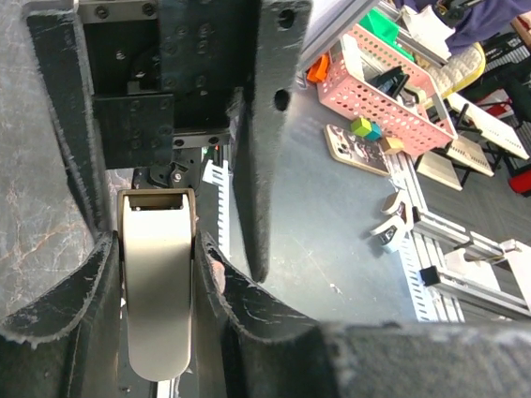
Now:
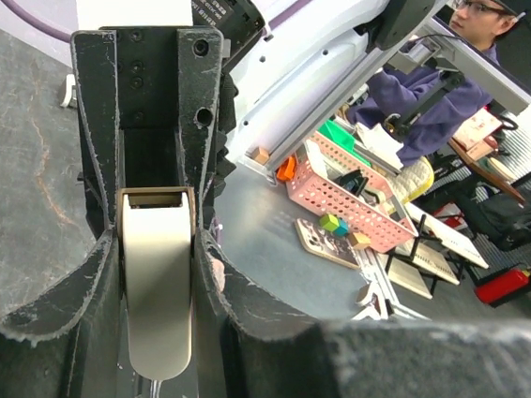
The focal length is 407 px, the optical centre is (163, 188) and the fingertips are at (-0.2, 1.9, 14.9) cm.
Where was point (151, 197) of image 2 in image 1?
[151, 198]
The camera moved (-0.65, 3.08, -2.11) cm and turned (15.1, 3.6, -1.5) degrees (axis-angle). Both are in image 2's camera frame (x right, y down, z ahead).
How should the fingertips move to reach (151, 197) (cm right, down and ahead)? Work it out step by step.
Match in image 1: (151, 198)
Lens distortion: small
With the camera's turn undone = (151, 198) rotated by (-15.1, -3.6, 1.5) degrees = (122, 308)
Disparity in y = 308 − 197 = 111 px
Pixels from centre = 308 − 188 = 120 px
Depth = (focal length × move down − pixels from centre × move ahead) / disparity = (407 × 3.08 − 120 × (-2.11)) / 111 = (1253.56 − (-253.2)) / 111 = 1506.76 / 111 = 13.6 cm
Right of the camera = (x − centre x) × depth / focal length = (151 − 163) × 13.6 / 407 = -0.4 cm
Down from the camera = (y − centre y) × depth / focal length = (197 − 188) × 13.6 / 407 = 0.3 cm
From the fingertips = (right, down, depth) − fingertips = (-0.4, 0.3, 13.6) − (-0.2, 1.9, 14.9) = (-0.2, -1.6, -1.3) cm
Between the fingers? no
